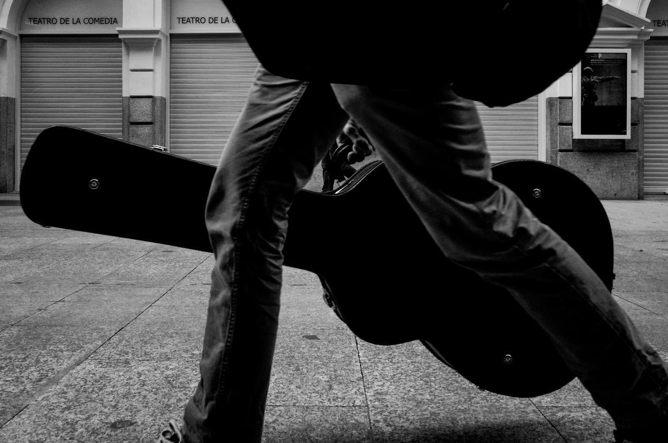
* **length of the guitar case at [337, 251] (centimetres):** 109
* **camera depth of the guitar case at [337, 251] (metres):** 1.56
